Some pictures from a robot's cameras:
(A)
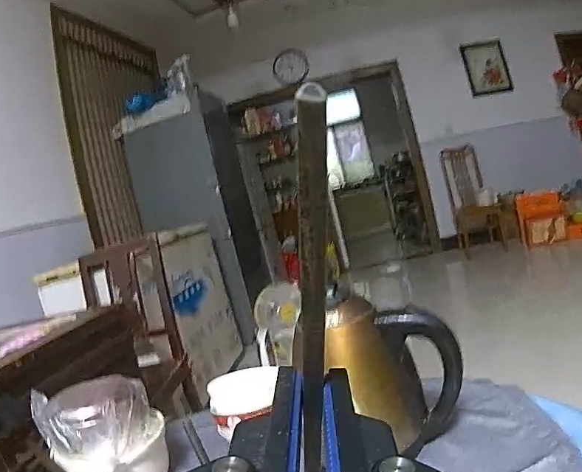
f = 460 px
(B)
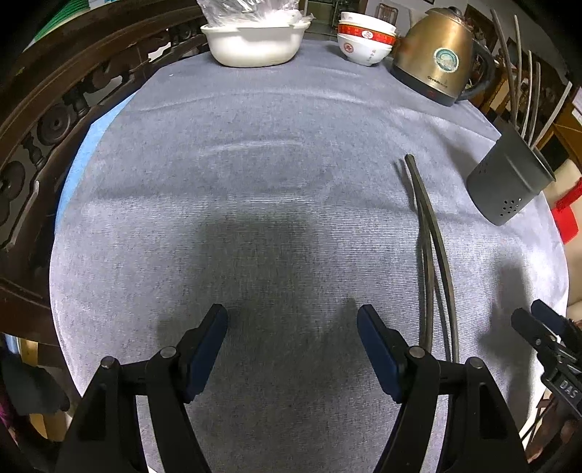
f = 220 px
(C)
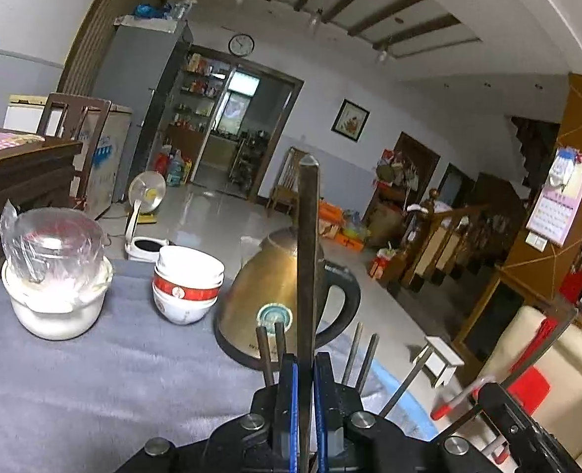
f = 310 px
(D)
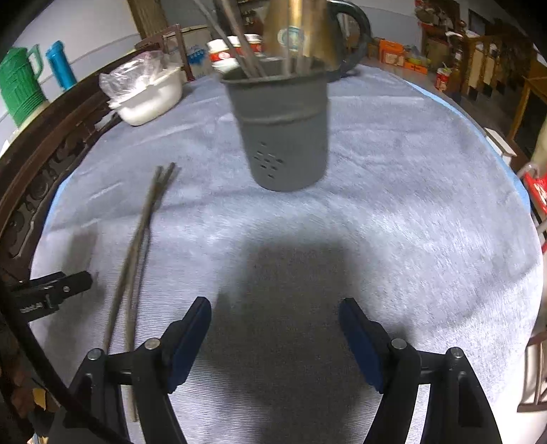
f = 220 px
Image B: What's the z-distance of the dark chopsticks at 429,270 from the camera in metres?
0.14 meters.
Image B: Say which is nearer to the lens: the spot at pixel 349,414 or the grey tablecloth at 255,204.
The spot at pixel 349,414.
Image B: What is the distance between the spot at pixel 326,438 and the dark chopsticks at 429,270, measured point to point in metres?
0.13 meters.
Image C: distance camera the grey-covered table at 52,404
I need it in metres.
0.23 meters.
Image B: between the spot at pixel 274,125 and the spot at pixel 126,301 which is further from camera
The spot at pixel 274,125.
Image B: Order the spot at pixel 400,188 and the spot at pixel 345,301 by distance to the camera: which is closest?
The spot at pixel 345,301.
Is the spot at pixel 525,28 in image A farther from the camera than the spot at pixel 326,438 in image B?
Yes.
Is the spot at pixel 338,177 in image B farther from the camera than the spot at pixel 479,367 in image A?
No.
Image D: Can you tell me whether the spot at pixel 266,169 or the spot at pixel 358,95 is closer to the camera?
The spot at pixel 266,169.
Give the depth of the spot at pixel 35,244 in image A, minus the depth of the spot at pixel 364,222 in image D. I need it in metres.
1.89 meters.
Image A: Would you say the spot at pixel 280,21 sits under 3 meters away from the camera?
No.
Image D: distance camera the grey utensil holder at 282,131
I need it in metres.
0.14 meters.
